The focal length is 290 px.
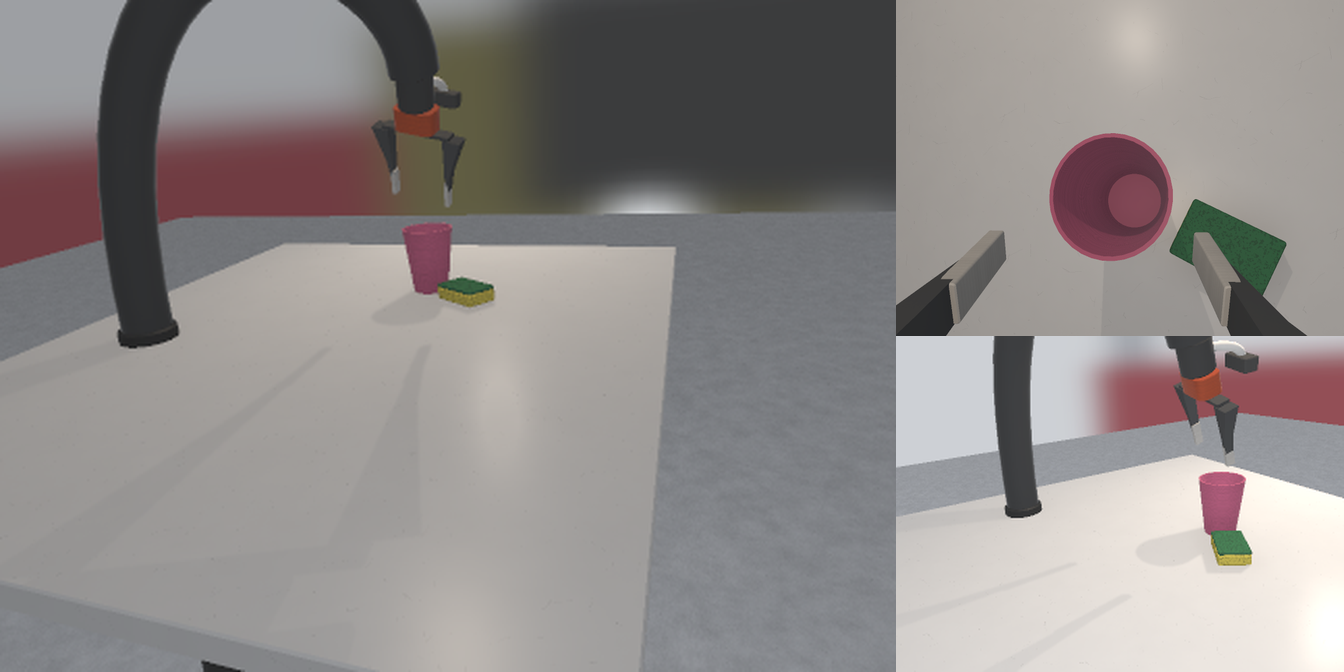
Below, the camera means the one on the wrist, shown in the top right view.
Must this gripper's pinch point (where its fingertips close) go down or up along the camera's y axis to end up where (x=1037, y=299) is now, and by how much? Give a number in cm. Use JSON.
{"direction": "down", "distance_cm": 10.6}

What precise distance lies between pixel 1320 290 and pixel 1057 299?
0.257 meters

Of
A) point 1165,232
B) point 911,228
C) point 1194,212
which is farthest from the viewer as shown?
point 911,228

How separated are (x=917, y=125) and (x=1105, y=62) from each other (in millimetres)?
264

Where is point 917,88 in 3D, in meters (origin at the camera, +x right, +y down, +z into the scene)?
(-0.275, -0.108, 0.400)

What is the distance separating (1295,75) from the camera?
29.9 centimetres

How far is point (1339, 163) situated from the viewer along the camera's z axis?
280 mm

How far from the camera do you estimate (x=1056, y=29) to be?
367 mm

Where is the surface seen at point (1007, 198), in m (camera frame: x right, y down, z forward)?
(-0.133, 0.036, 0.348)

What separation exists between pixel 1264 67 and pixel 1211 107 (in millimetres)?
68

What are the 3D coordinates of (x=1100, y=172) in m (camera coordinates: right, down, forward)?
(-0.018, 0.004, 0.275)

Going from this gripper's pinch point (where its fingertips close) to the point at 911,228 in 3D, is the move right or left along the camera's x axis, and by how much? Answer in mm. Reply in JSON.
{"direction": "left", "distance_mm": 252}

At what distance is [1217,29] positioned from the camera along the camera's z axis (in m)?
0.323

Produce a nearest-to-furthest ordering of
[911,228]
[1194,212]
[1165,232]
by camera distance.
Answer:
[1194,212]
[1165,232]
[911,228]

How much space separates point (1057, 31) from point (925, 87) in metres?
0.197

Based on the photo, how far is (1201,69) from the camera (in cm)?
32.0

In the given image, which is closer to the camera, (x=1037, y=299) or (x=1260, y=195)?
(x=1260, y=195)

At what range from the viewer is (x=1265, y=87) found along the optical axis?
0.996 ft

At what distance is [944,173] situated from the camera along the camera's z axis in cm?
37.2

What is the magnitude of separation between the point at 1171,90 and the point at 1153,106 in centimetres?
2.6

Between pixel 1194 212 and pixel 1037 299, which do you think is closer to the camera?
pixel 1194 212

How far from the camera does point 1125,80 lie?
0.338m

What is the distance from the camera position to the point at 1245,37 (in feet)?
1.034

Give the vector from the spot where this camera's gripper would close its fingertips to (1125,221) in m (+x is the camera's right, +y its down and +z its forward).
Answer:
(0.016, 0.018, 0.166)

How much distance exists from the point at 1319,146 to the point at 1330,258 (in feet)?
0.346

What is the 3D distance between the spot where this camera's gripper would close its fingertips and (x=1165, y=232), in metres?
0.172
